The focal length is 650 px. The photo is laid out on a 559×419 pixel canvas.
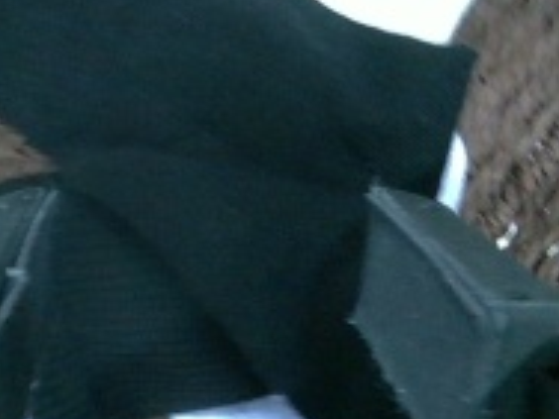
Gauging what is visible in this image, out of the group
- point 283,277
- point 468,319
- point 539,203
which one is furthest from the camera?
point 539,203

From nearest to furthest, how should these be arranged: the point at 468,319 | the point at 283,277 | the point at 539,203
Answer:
the point at 468,319 → the point at 283,277 → the point at 539,203

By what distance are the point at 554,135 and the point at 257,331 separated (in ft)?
0.385

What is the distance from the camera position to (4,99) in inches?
6.06

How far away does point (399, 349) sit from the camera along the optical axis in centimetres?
9.5

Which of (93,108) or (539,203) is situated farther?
(539,203)

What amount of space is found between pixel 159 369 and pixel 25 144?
2.79 inches

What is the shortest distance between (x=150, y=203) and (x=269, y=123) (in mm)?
34

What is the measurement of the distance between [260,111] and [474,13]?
0.083 metres

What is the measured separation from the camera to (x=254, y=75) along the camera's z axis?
0.511ft

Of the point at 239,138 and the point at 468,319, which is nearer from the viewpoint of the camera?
the point at 468,319

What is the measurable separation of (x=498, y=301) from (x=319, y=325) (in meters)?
0.076

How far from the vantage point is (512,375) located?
7.8 cm

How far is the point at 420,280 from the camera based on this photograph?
0.089 m

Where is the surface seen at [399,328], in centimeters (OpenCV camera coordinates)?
(1.6, 1.6, 9.4)

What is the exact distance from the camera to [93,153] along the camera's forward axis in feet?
0.513

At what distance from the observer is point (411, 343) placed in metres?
0.092

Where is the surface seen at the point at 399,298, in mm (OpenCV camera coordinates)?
(16, 12, 94)

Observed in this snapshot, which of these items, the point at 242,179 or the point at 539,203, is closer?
the point at 242,179

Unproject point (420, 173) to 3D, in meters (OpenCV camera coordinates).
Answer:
(0.032, -0.008, 0.160)

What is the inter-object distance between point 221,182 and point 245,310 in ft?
0.100

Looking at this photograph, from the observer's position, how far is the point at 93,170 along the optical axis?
154mm

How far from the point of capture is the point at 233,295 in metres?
0.145
